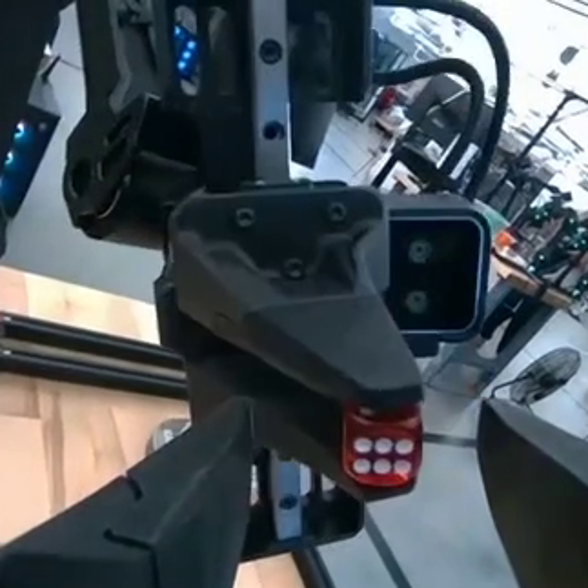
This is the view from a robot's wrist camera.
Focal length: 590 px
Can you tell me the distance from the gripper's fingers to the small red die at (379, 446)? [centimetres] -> Approximately 1.0 centimeters
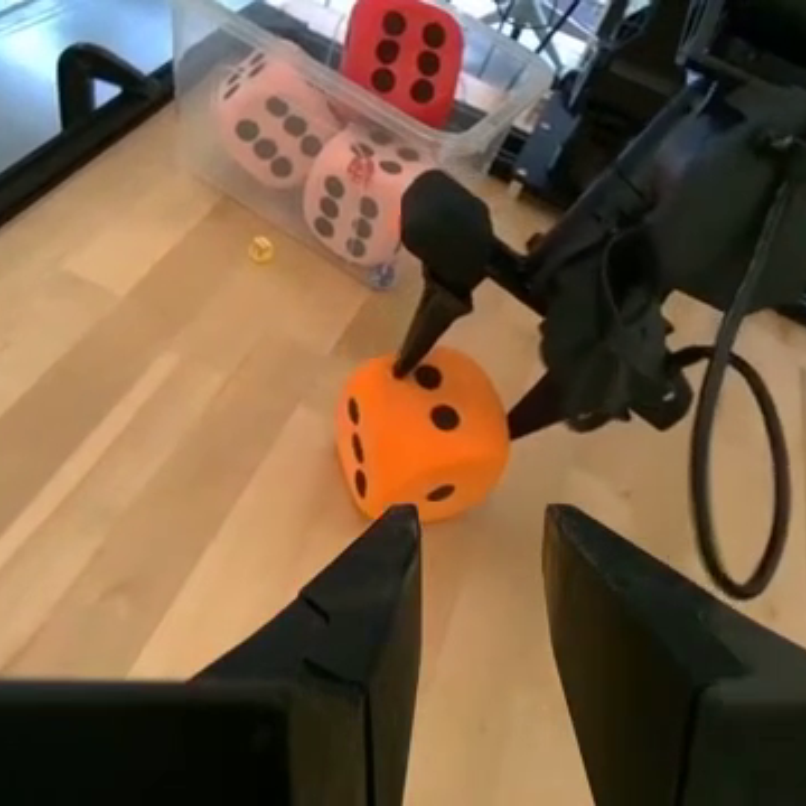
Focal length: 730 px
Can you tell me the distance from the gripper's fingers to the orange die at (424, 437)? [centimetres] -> Approximately 27.1 centimeters
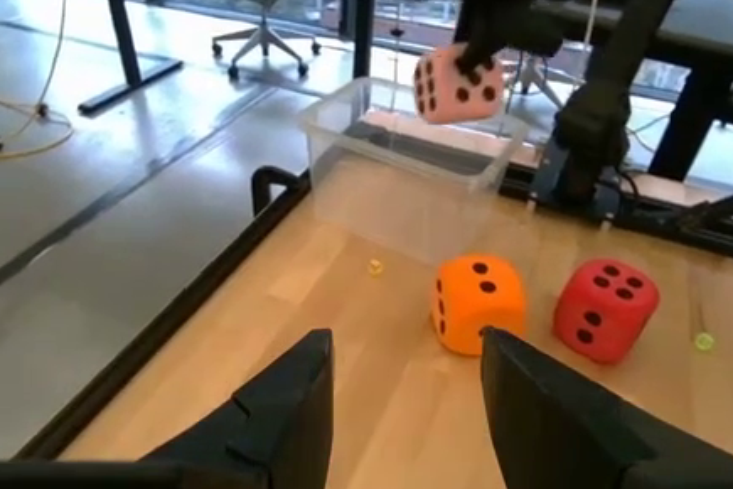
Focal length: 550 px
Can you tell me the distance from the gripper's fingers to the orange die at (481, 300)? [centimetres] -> Approximately 43.9 centimeters
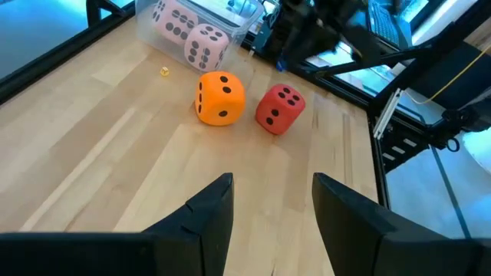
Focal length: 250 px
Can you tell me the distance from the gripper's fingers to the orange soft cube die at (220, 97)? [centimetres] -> Approximately 35.8 centimeters
